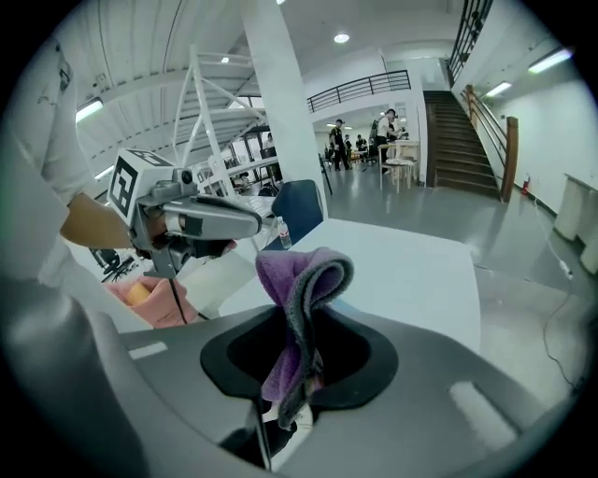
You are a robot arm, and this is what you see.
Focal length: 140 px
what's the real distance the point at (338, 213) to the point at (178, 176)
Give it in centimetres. 168.9
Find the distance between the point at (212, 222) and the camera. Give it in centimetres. 13.1
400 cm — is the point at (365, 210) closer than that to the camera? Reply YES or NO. YES.
